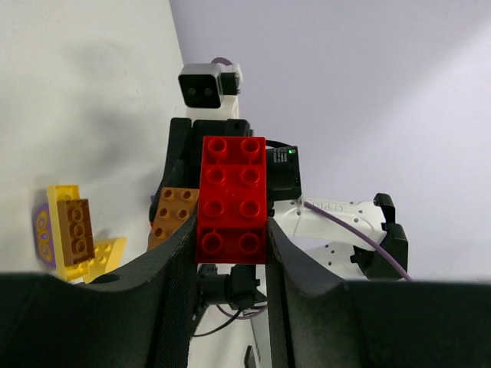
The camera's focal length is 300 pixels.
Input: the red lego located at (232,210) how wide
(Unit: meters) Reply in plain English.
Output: I'd say 0.030 m.
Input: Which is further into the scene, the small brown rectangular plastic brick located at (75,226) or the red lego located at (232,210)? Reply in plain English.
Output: The small brown rectangular plastic brick is further.
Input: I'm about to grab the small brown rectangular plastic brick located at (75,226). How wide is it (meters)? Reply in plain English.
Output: I'd put it at 0.031 m.
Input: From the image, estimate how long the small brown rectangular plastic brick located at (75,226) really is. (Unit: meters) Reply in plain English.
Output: 0.063 m end to end.
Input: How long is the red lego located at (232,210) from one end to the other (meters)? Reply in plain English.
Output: Around 0.057 m long.
